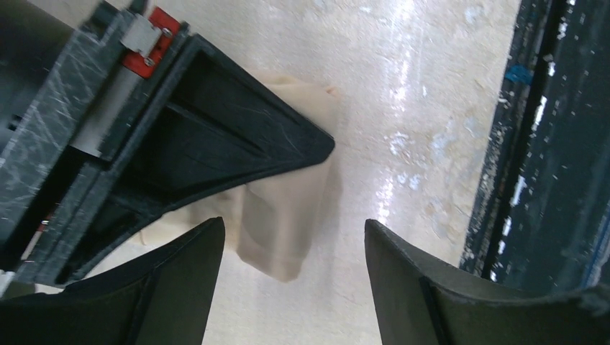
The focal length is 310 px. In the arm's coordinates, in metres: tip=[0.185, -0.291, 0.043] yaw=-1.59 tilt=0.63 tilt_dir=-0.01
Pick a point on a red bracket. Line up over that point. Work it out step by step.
Red bracket: pixel (160, 18)
Spot straight below the gripper: (295, 208)
Gap right in the picture ≈ -0.038 m
Gap up in the picture ≈ 0.080 m
Picture right, in the arm's axes = (cos(yaw), sin(yaw)) = (cos(-1.59), sin(-1.59)) = (-0.019, -1.000)
Picture up, in the arm's axes = (-sin(yaw), cos(yaw)) = (1.000, -0.019)
Move = gap right × picture right + gap up × picture up = -0.038 × (-0.019, -1.000) + 0.080 × (1.000, -0.019) = (0.081, 0.036) m
New position = tip + move = (0.185, -0.291) + (0.081, 0.036) = (0.266, -0.255) m
Distance to move = √(0.081² + 0.036²) = 0.089 m
Already lined up (within 0.02 m)? 0.089 ≥ 0.02, so no
